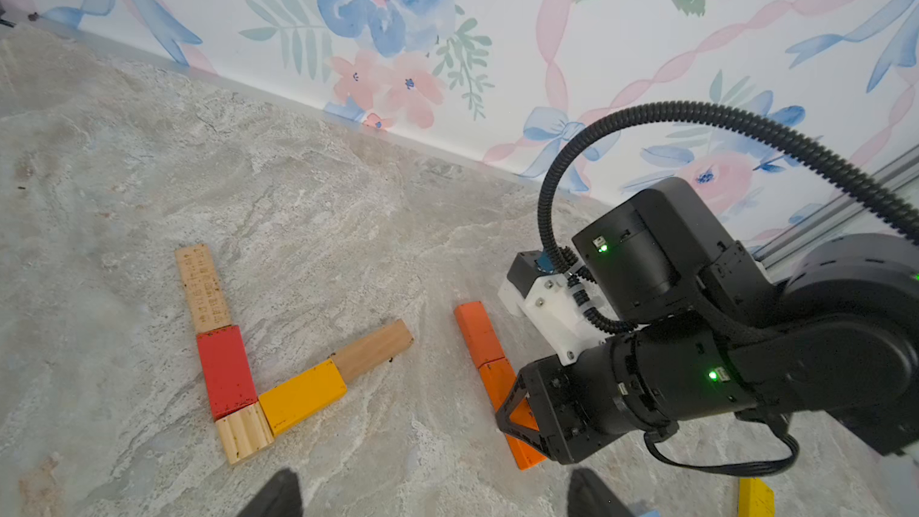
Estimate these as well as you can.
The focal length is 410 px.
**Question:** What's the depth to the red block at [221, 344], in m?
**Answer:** 0.306

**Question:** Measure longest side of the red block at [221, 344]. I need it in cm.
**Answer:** 6.0

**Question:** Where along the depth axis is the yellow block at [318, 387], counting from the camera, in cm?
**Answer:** 31.6

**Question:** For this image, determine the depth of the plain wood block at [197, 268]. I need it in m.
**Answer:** 0.330

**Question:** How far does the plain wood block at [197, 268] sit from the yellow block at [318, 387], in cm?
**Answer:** 13.4

